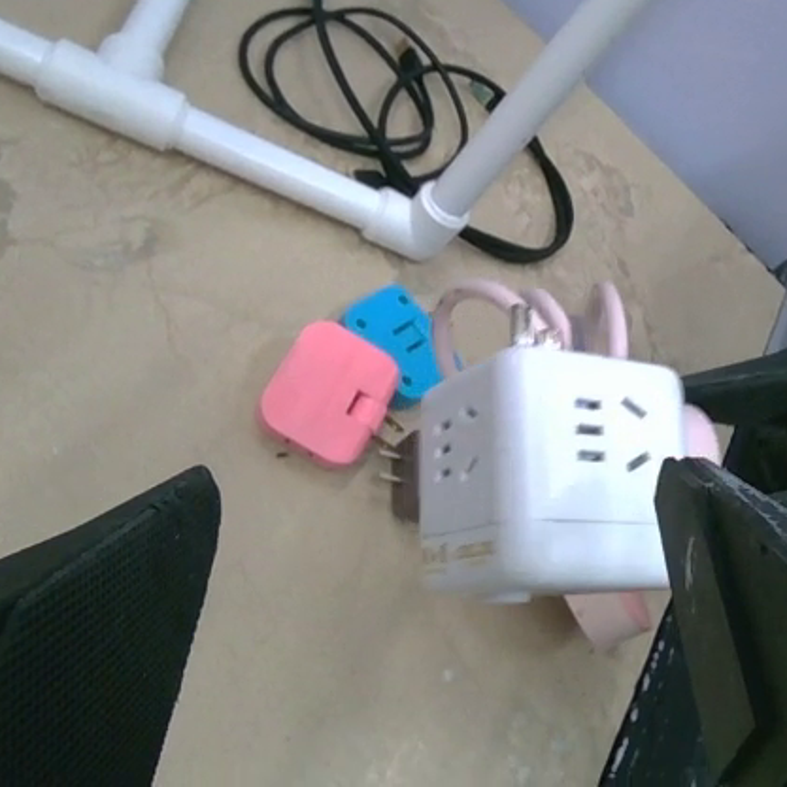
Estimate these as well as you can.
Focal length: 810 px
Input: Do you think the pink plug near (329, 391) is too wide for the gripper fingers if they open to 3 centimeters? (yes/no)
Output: Yes
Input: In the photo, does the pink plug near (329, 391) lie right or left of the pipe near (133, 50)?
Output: right
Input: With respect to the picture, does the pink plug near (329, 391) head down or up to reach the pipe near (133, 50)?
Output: up
